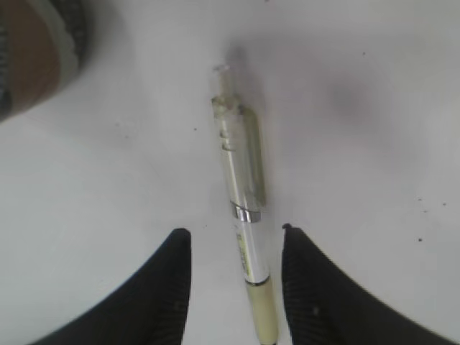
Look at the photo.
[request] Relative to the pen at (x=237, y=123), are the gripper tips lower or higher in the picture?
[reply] Lower
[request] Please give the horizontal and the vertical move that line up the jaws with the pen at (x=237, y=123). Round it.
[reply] Right 0cm / up 4cm
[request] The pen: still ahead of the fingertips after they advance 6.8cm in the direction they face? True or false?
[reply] False
